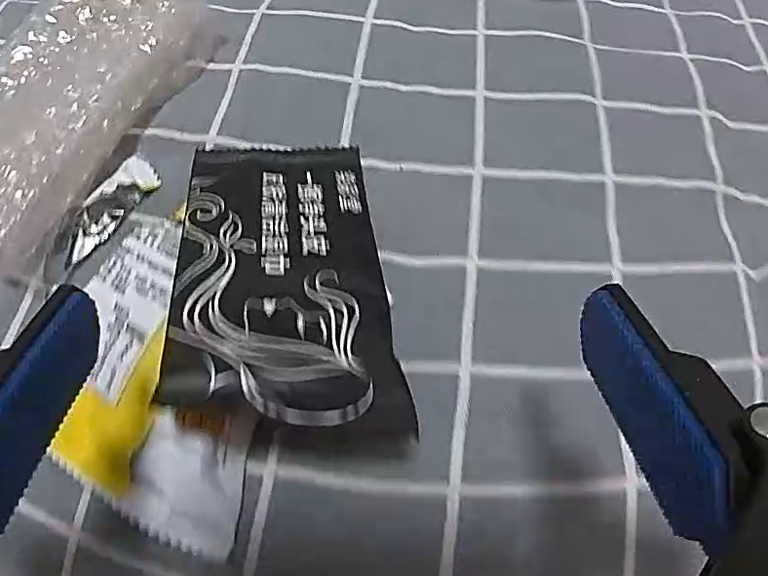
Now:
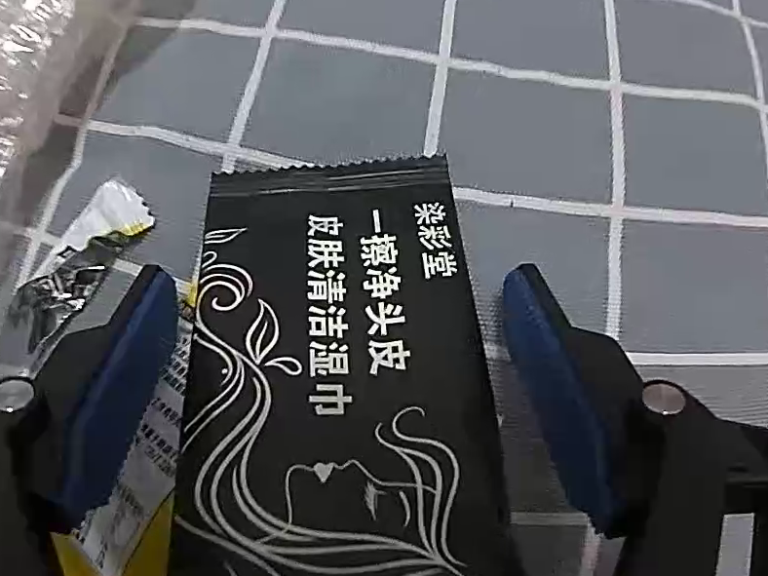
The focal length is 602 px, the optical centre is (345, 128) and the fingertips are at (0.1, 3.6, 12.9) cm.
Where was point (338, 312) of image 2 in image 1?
[281, 221]
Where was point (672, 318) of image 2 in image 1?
[522, 237]
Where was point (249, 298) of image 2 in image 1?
[222, 212]
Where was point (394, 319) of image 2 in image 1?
[319, 228]
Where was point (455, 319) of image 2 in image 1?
[359, 233]
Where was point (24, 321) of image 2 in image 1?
[64, 250]
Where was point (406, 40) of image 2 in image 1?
[331, 68]
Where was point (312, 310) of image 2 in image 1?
[264, 219]
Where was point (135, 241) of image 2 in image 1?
[147, 194]
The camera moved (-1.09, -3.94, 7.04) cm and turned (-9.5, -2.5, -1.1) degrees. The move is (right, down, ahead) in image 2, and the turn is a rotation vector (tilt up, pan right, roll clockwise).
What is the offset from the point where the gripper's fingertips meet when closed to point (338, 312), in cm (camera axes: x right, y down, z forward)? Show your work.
Match in image 1: (281, 221)
Lens distortion: small
With the camera's turn undone = (281, 221) rotated by (9.5, 2.5, 1.1) degrees = (307, 119)
Parallax in y = 119 - 312 = -193 px
Pixels from centre = 119 - 128 = -9 px
Depth = (focal length * move down - pixels from centre * move ahead) / parallax = (602 * (-3.94) - (-9) * 7.04) / (-193) = (-2371.88 - (-63.36)) / (-193) = -2308.52 / (-193) = 12.0 cm
Right of the camera = (x - centre x) * depth / focal length = (338 - 345) * 12.0 / 602 = -0.1 cm
Down from the camera = (y - centre y) * depth / focal length = (312 - 128) * 12.0 / 602 = 3.7 cm
Offset = (right, down, depth) - fingertips = (-0.1, 3.7, 12.0) - (0.1, 3.6, 12.9) = (-0.2, 0.1, -0.9) cm
If I closed now, would that point be between the fingertips? yes
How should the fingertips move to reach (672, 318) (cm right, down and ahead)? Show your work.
Match in image 1: (522, 237)
Lens distortion: too large to triangulate
Estimated depth ~ 12.3 cm
Right of the camera ~ 7.8 cm
Down from the camera ~ 4.5 cm
Offset = (right, down, depth) - fingertips = (7.8, 4.5, 12.3) - (0.1, 3.6, 12.9) = (7.7, 0.9, -0.6) cm
If I closed now, would that point be between the fingertips? no
